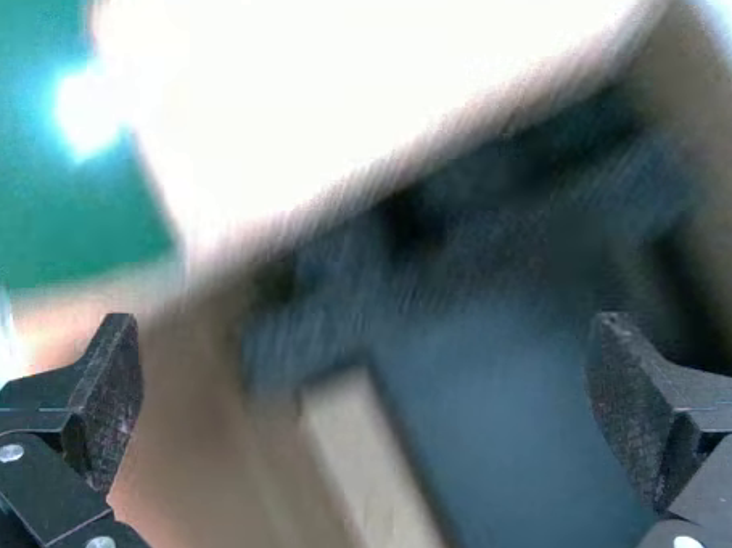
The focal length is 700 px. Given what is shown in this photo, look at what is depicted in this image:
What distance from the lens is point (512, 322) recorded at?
1.421 feet

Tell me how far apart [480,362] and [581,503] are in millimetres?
109

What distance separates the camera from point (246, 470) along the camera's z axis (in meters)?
0.392

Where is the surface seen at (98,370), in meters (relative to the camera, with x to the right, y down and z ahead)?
(-0.051, 0.018, 0.128)

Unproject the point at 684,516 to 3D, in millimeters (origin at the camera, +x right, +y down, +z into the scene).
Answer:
(41, 32, 93)

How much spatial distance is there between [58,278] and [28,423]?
0.424m

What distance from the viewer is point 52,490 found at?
9.4 centimetres

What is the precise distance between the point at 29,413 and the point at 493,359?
355mm

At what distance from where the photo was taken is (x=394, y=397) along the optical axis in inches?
18.10

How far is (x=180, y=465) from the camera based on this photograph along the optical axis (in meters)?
0.341

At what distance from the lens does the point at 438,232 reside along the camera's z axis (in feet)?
1.274

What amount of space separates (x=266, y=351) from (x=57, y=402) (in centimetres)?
27.3

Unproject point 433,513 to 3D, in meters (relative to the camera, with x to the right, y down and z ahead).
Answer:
(0.044, 0.161, 0.469)

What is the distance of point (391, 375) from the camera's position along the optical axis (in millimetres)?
457

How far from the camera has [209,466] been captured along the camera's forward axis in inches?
14.28

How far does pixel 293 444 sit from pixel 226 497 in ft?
0.281

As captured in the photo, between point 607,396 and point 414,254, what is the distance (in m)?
0.233

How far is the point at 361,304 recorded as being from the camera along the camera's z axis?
1.246 feet
